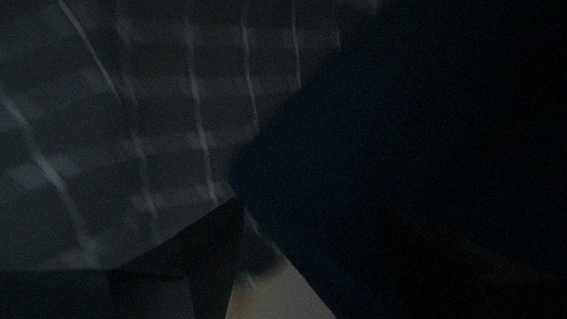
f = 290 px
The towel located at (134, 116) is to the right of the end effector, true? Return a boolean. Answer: False
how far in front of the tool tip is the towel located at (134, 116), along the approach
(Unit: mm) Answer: Roughly 75 millimeters.
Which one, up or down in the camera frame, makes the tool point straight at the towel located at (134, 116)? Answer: Up.
